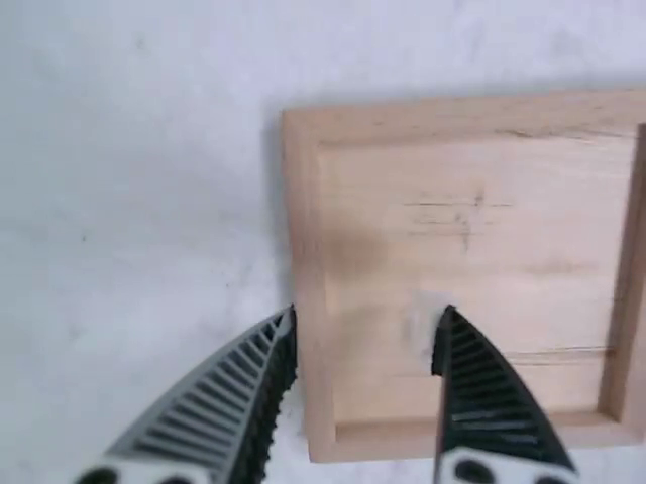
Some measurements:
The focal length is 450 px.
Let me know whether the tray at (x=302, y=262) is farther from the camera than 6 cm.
yep

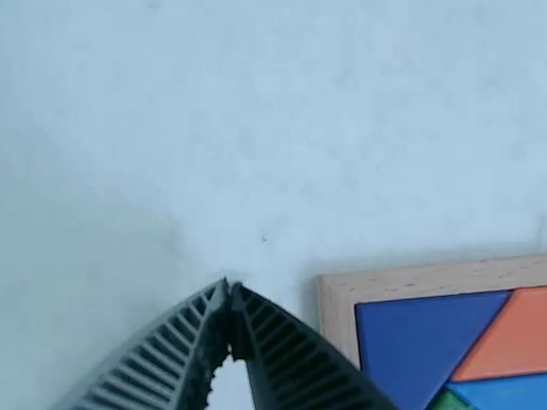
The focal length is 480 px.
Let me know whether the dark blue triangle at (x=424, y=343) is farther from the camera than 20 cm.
nope

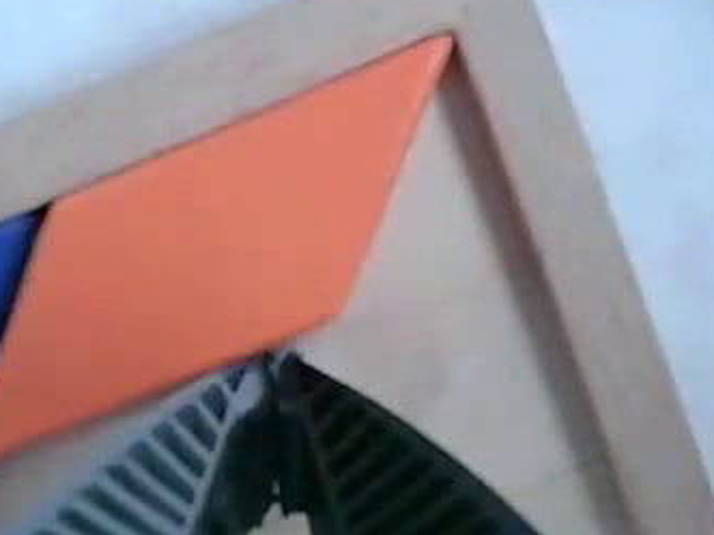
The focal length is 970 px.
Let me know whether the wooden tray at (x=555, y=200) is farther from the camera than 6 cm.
yep

